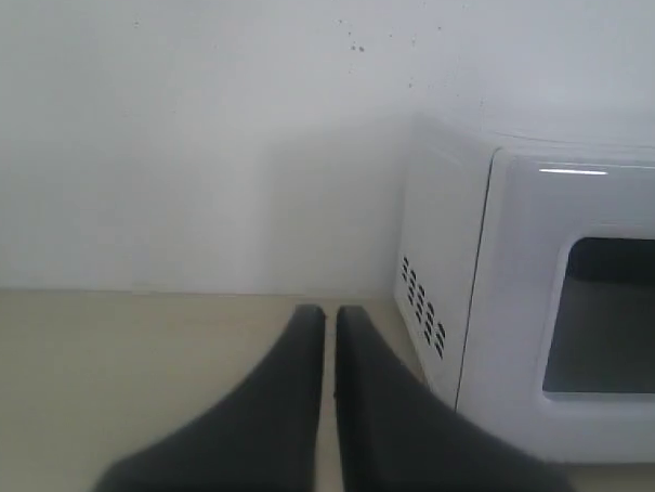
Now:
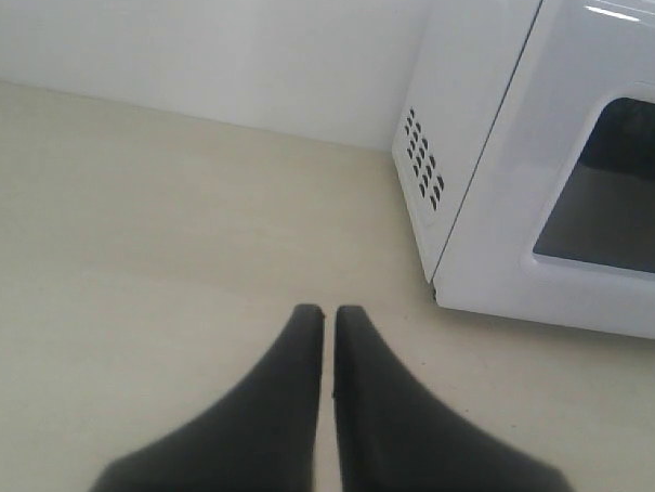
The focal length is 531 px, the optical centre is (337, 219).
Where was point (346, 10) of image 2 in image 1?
[332, 179]
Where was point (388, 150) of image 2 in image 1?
[391, 297]
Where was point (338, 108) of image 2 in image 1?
[338, 264]
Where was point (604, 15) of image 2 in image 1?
[551, 173]
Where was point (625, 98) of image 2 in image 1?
[586, 237]
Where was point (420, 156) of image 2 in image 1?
[420, 303]
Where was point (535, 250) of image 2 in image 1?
[545, 388]
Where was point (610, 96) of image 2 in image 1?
[572, 239]
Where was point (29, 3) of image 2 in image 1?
[50, 216]
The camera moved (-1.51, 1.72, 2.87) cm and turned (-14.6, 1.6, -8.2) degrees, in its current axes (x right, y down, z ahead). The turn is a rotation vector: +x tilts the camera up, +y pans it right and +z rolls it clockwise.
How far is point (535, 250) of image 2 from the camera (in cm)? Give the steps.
Same point in image 1: (545, 388)
Lens distortion: small
With the camera's turn undone = (545, 388) rotated by (14.6, -1.6, 8.2) degrees = (503, 272)
Disparity in x = 503 - 535 = -32 px
Pixels from centre = 503 - 337 = 166 px
Depth = (focal length * move right - pixels from centre * move ahead) / disparity = (531 * (-1.51) - 166 * 2.87) / (-32) = (-801.81 - 476.42) / (-32) = -1278.23 / (-32) = 39.9 cm
